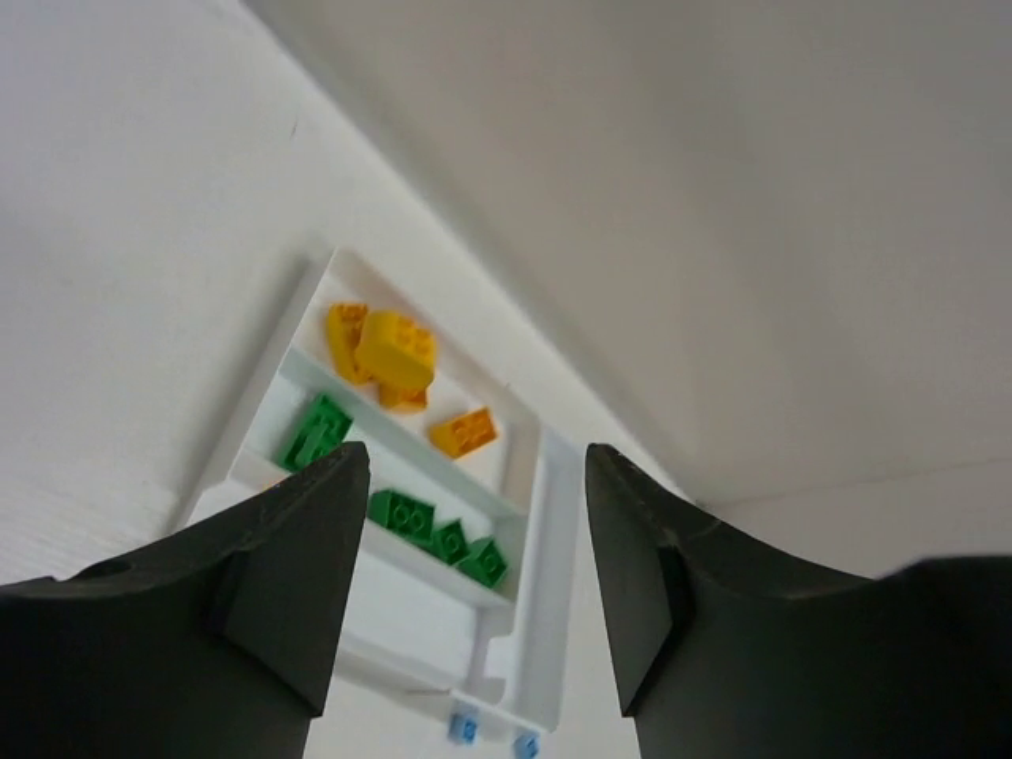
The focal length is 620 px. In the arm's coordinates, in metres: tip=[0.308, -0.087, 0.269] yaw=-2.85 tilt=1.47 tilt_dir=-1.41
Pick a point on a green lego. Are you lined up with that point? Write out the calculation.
Green lego: at (483, 565)
Going straight down, the gripper lands at: (64, 593)
Error right in the image ~ 0.276 m
Error up in the image ~ 0.060 m
Image right, in the arm's axes = (cos(yaw), sin(yaw)) = (cos(-2.85), sin(-2.85)) = (-0.958, -0.287)
Image up, in the arm's axes = (-sin(yaw), cos(yaw)) = (0.287, -0.958)
Move = error right * image right + error up * image up = 0.276 * (-0.958, -0.287) + 0.060 * (0.287, -0.958) = (-0.247, -0.137) m
New position = tip + move = (0.308, -0.087) + (-0.247, -0.137) = (0.061, -0.224) m
Distance to move = sqrt((-0.247)**2 + (-0.137)**2) = 0.282 m
Lined up (within 0.02 m)? 0.282 >= 0.02, so no
